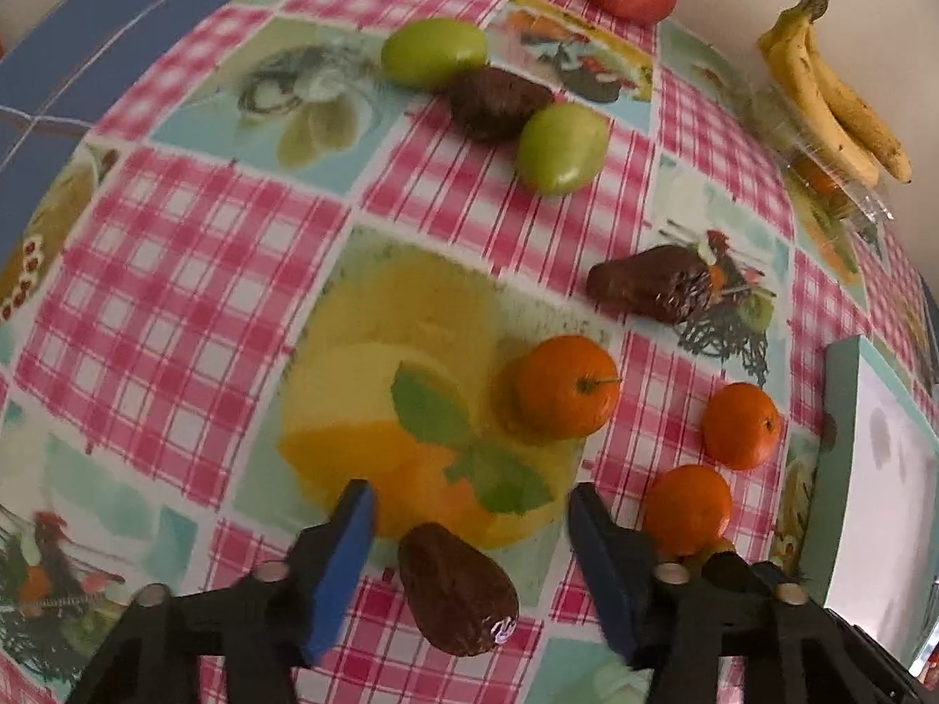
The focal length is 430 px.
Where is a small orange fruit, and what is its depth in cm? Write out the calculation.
Position in the image: (566, 383)
Edge pixels: (514, 387), (618, 387)
Size in pixels = 618 - 514 = 104 px
Physical size ≈ 3.5 cm
Depth = focal length × physical size / size in pixels = 430 × 3.5 / 104 = 14.5 cm
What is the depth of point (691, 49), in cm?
27.2
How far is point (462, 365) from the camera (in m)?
0.155
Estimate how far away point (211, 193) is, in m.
0.144
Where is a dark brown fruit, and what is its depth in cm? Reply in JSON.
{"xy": [461, 598], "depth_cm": 11.1}
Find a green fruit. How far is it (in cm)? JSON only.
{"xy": [426, 52], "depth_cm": 15.2}
